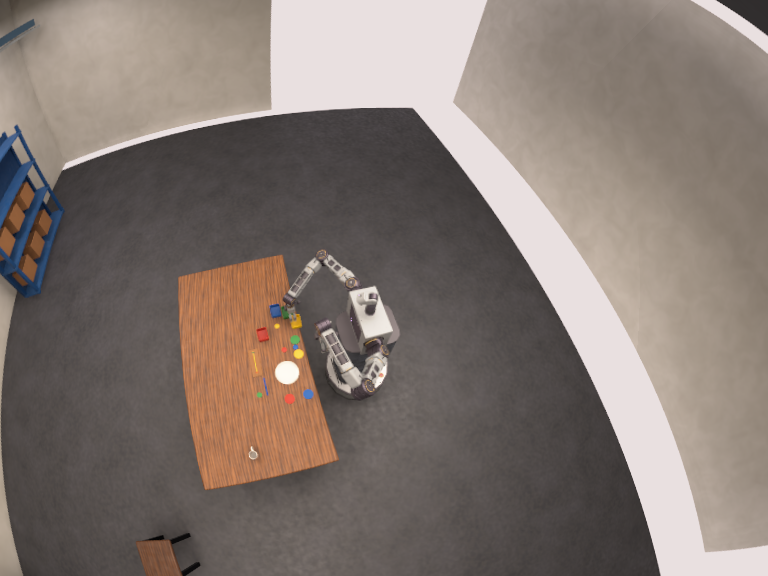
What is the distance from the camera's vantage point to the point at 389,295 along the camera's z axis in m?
3.727

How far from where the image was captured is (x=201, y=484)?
7.514 feet

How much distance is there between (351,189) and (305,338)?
2.370m

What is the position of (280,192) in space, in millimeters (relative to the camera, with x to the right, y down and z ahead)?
(-1466, -1353, 4323)

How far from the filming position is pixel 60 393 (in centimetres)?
226.1

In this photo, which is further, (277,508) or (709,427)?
(709,427)

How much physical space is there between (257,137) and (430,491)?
5.754 m

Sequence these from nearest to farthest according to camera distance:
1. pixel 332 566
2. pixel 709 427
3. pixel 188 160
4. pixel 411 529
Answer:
1. pixel 332 566
2. pixel 411 529
3. pixel 709 427
4. pixel 188 160

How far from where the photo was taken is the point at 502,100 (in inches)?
215.35

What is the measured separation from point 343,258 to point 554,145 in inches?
160.52

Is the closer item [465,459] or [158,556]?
[158,556]

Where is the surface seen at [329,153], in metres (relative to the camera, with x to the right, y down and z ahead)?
(-0.892, -2.201, 4.972)

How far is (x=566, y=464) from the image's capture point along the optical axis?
2.924 metres

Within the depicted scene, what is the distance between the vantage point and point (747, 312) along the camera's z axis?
7.023 ft

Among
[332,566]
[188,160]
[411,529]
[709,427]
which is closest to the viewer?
[332,566]

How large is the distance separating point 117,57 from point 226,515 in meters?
6.785

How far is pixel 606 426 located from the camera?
127.11 inches

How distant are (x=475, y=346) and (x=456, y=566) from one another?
240.5 centimetres

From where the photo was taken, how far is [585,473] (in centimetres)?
287.7

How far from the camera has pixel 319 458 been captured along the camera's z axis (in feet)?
6.523

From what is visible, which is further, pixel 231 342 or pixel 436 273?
pixel 436 273

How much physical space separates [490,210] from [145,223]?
519.5cm

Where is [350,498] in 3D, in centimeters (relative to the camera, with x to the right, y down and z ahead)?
(-30.3, 190.3, 251.1)
